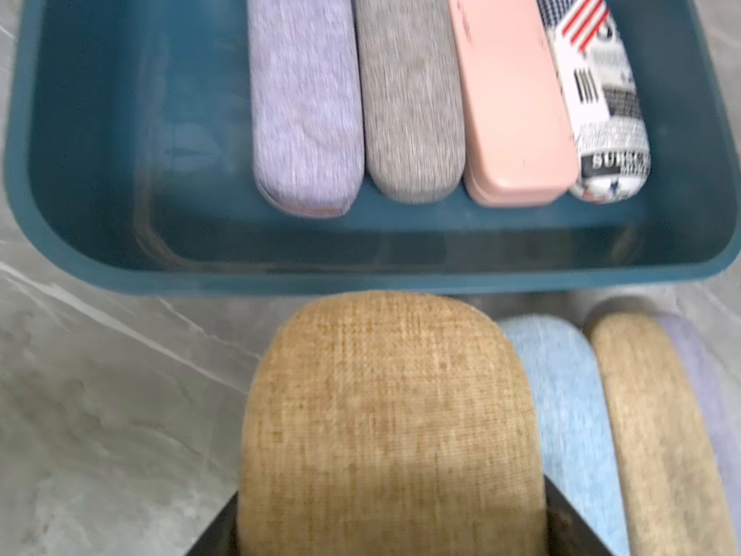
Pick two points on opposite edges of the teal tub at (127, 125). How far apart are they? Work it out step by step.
Real size ≈ 35.2 cm
Opposite edges: (8, 109), (726, 109)
Size in pixels = 726 − 8 = 718 px
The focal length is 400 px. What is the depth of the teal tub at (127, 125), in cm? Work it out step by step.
Distance = focal length × real size / size in pixels = 400 × 35.2 / 718 = 19.6 cm
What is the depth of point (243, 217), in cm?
22.6
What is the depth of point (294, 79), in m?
0.208
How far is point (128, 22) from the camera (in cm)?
22.3
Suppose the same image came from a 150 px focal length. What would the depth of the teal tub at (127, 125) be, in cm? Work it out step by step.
Distance = focal length × real size / size in pixels = 150 × 35.2 / 718 = 7.4 cm
